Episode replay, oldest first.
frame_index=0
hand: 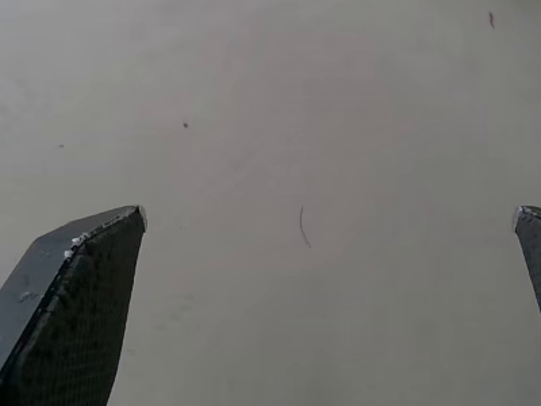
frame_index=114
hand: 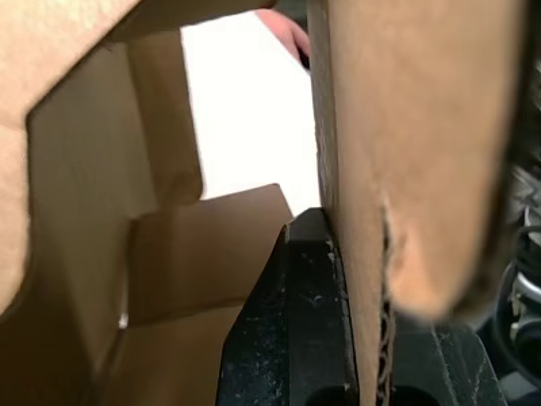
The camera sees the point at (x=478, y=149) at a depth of 4 cm.
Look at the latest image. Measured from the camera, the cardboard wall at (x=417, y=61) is 4 cm away.
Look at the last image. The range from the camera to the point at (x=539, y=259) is 37 cm.
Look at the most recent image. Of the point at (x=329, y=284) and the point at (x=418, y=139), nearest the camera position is the point at (x=418, y=139).
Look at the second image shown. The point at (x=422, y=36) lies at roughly 4 cm from the camera.
